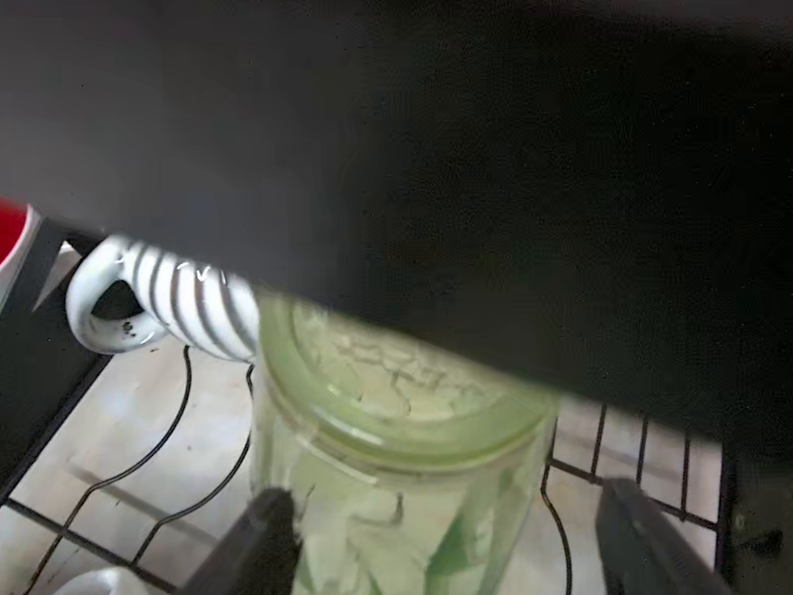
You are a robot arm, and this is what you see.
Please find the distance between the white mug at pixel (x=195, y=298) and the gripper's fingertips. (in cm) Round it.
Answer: 15 centimeters
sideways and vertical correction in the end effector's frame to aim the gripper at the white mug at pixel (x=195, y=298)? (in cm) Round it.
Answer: left by 10 centimeters, down by 3 centimeters
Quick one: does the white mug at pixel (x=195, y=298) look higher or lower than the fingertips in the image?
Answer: higher
